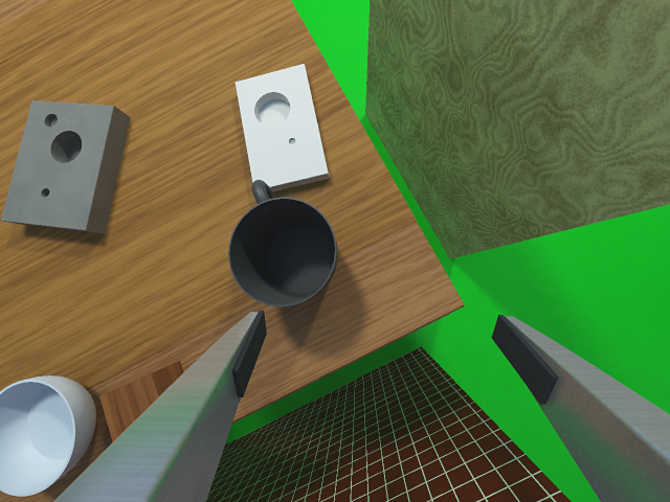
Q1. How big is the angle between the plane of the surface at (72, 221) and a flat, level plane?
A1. 0°

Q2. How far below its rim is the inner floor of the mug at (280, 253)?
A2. 64 mm

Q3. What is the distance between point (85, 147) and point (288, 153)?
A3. 200 mm

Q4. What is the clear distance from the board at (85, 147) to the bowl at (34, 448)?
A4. 130 mm

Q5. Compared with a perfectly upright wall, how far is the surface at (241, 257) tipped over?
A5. 3°

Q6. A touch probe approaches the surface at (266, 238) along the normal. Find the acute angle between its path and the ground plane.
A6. 7°

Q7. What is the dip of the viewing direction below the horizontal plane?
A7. 82°

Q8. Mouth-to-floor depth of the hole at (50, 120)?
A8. 6 mm

